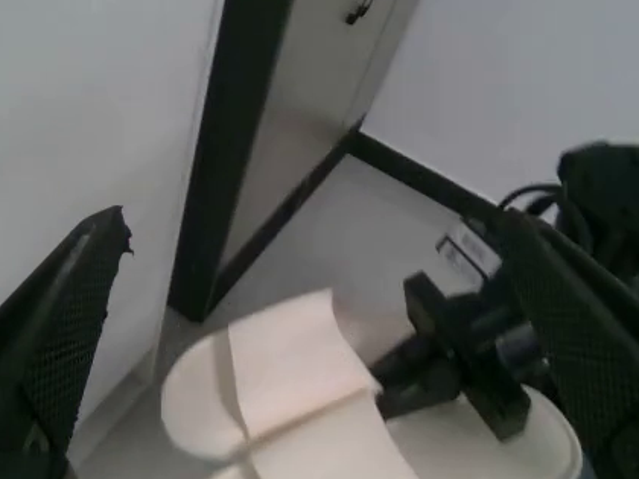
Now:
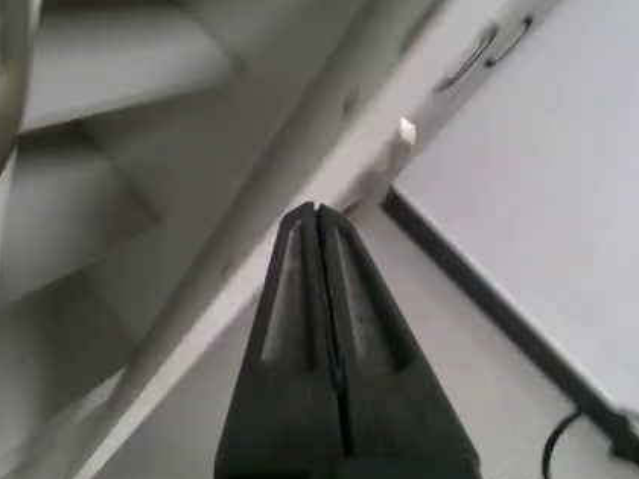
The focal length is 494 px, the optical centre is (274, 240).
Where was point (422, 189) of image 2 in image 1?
[384, 127]
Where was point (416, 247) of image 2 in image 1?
[401, 185]
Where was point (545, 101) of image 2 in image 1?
[477, 6]
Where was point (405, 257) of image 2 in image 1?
[393, 197]
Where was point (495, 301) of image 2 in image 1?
[491, 215]
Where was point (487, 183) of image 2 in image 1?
[448, 102]
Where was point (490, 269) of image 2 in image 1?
[477, 186]
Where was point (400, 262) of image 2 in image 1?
[389, 203]
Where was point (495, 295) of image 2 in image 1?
[489, 209]
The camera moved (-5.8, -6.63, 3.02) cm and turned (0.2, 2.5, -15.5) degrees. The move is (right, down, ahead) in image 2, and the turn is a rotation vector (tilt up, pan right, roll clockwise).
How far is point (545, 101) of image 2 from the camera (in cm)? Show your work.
In image 1: (477, 6)
Lens distortion: small
Corrected for the turn = (477, 6) rotated by (-0.2, -2.5, 15.5) degrees = (506, 71)
Disparity in x = 506 - 545 = -39 px
Pixels from centre = 506 - 274 = 232 px
Depth = (focal length · move right - pixels from centre · move ahead) / disparity = (494 · (-5.8) - 232 · 3.02) / (-39) = (-2865.2 - 700.64) / (-39) = -3565.84 / (-39) = 91.4 cm
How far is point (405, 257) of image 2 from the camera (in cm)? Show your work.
In image 1: (393, 197)
Lens distortion: small
Corrected for the turn = (393, 197) rotated by (-0.2, -2.5, 15.5) degrees = (377, 229)
Disparity in x = 377 - 405 = -28 px
Pixels from centre = 377 - 274 = 103 px
Depth = (focal length · move right - pixels from centre · move ahead) / disparity = (494 · (-5.8) - 103 · 3.02) / (-28) = (-2865.2 - 311.06) / (-28) = -3176.26 / (-28) = 113.4 cm
